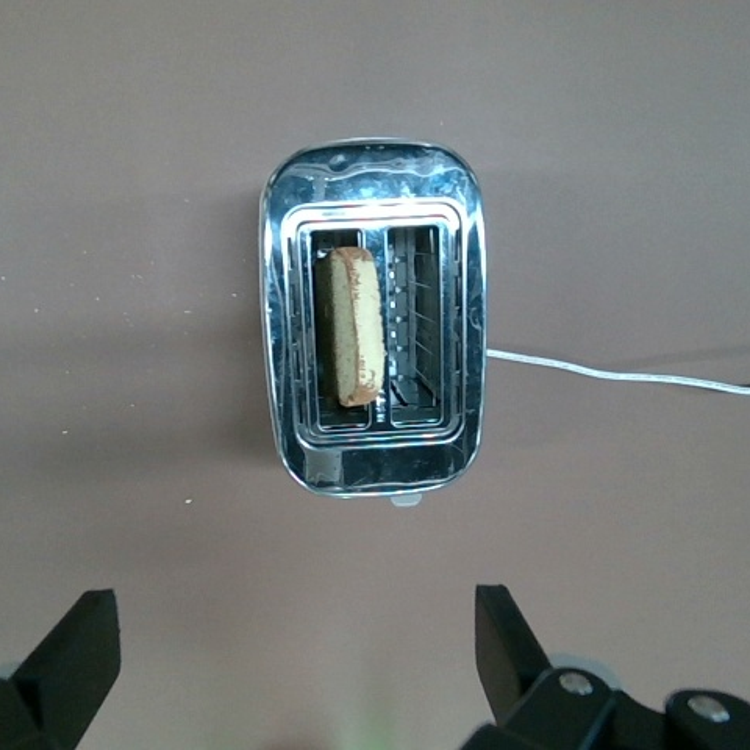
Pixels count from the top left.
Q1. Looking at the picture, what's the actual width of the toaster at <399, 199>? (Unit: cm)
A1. The toaster at <399, 199>: about 15.4 centimeters.

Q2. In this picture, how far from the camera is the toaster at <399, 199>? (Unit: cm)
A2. 39.7 centimeters from the camera.

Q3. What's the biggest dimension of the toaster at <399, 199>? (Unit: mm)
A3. Around 246 millimeters, longest side.

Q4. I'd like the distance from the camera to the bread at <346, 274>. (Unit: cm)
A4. The depth is 37.6 centimeters.

